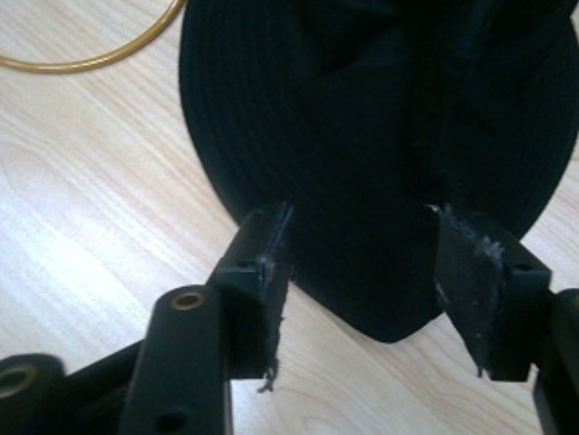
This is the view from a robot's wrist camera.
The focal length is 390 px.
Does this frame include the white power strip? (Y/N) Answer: N
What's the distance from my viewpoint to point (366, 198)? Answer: 210 millimeters
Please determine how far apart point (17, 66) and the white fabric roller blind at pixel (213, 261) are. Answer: Not in view
